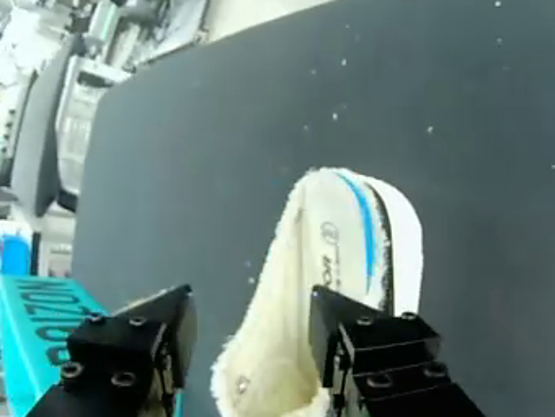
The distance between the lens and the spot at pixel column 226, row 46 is 13.4 inches.
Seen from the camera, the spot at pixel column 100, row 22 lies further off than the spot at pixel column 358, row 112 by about 84.5 inches.
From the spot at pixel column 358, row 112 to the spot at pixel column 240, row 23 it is 59.5 inches.
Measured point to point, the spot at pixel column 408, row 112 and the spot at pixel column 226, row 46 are 8.8 inches apart.
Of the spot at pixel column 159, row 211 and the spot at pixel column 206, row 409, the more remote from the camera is the spot at pixel column 159, row 211.
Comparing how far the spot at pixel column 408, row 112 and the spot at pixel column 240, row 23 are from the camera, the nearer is the spot at pixel column 408, row 112.
